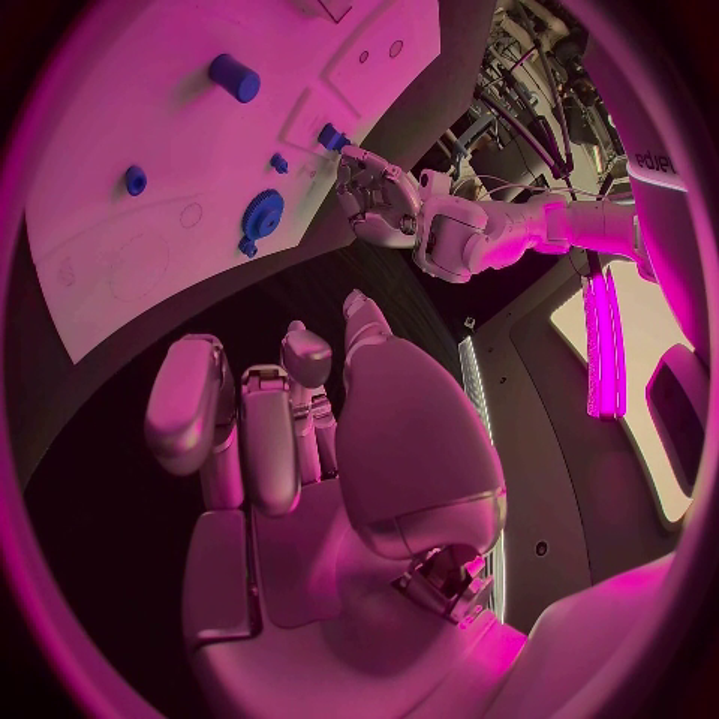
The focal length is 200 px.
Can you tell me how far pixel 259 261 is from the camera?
31.9cm

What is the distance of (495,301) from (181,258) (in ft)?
10.43

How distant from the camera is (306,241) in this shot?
16.71 inches

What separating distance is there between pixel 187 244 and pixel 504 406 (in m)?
2.19

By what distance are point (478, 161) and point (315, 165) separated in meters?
1.44

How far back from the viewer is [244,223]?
202 millimetres

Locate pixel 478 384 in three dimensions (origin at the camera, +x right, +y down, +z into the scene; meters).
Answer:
(1.422, 0.229, 2.044)

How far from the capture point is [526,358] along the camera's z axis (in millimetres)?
1643

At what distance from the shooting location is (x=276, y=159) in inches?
6.51

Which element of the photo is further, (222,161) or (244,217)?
(244,217)

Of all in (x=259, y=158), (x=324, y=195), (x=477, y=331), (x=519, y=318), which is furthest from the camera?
(x=477, y=331)

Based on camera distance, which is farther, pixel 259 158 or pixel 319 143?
pixel 319 143

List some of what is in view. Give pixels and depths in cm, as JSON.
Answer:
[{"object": "gear", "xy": [262, 217], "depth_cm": 20.7}]

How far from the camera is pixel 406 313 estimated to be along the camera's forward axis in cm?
201.1

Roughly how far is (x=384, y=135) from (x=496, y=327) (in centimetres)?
274.2

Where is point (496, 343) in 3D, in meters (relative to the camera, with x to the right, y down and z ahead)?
(1.770, -0.153, 2.142)

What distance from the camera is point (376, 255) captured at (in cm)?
204.6

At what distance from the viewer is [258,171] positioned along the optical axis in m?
0.16
